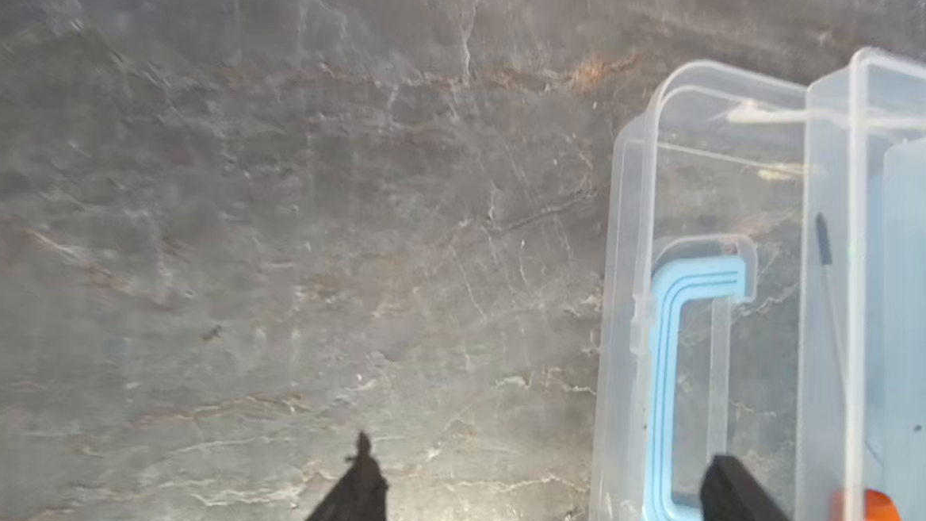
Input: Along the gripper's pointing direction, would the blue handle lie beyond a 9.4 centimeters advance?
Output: yes
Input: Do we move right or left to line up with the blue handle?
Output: right
